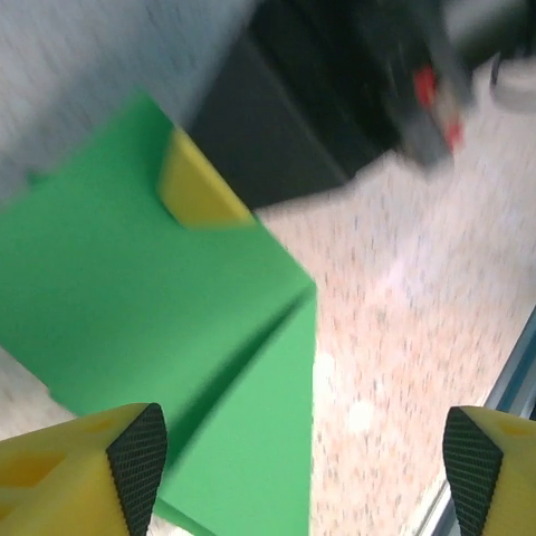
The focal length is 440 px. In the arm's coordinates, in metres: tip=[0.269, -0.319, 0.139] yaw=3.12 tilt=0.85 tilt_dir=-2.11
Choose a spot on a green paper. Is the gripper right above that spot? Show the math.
Green paper: at (123, 306)
Where the gripper would land: (196, 403)
Offset right in the image ≈ -0.029 m
Offset up in the image ≈ 0.034 m
Image right, in the arm's axes = (cos(yaw), sin(yaw)) = (cos(3.12), sin(3.12)) = (-1.000, 0.022)
Image up, in the arm's axes = (-sin(yaw), cos(yaw)) = (-0.022, -1.000)
Move = offset right × image right + offset up × image up = -0.029 × (-1.000, 0.022) + 0.034 × (-0.022, -1.000) = (0.028, -0.035) m
New position = tip + move = (0.269, -0.319) + (0.028, -0.035) = (0.297, -0.354) m
Length of the move = √(0.028² + (-0.035)²) = 0.045 m
Lined up (within 0.02 m)? 0.045 ≥ 0.02, so no
